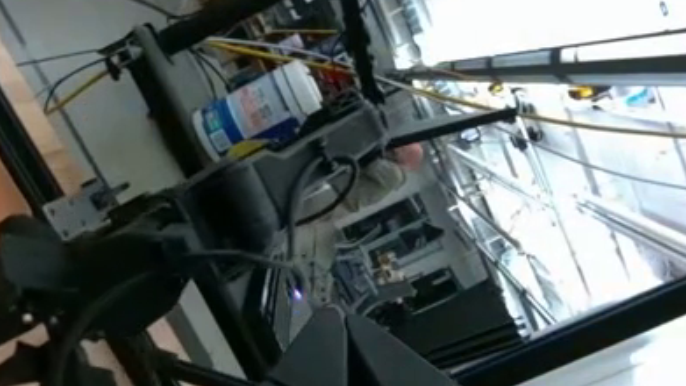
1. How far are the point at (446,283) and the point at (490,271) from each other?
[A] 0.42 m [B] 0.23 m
A
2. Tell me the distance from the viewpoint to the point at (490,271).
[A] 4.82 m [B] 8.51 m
A
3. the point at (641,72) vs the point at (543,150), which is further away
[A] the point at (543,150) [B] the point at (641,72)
A
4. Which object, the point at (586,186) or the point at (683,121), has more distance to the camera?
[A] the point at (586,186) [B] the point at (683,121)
A
